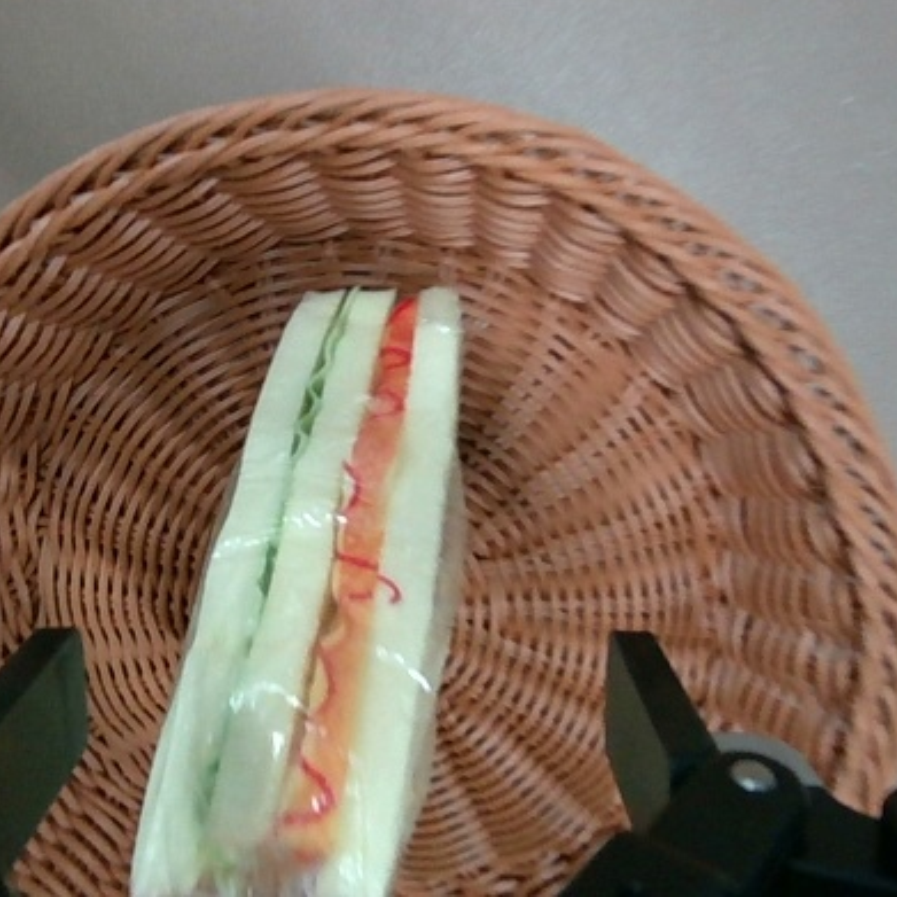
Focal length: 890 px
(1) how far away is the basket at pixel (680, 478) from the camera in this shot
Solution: 0.265 m
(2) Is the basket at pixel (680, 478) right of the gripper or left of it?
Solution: Right
